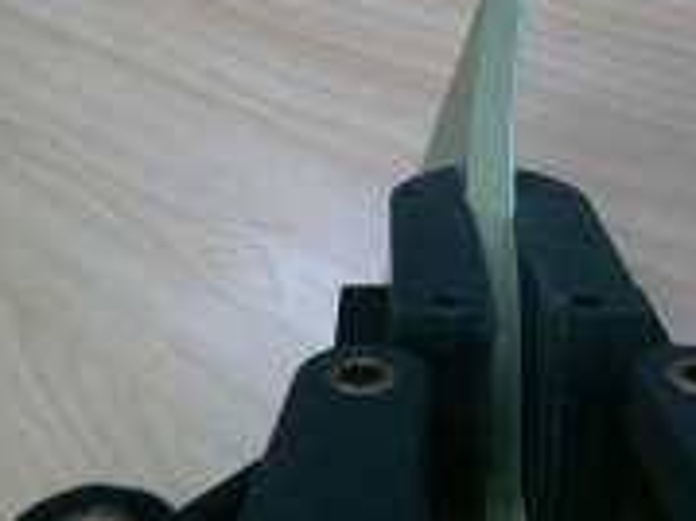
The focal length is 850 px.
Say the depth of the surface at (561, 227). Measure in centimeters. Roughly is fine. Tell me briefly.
9 centimetres from the camera.

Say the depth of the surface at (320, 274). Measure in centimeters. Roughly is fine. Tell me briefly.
27 centimetres from the camera.

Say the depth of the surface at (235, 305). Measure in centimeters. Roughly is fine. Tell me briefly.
27 centimetres from the camera.

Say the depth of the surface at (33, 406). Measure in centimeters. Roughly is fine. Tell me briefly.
28 centimetres from the camera.

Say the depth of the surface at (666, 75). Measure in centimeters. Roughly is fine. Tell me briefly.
26 centimetres from the camera.

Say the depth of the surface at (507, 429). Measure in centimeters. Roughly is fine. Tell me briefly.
9 centimetres from the camera.

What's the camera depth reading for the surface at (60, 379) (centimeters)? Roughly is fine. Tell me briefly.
Estimated at 28 centimetres.

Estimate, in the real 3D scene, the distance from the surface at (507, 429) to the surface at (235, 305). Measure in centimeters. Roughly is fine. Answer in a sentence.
My estimate is 20 centimetres.

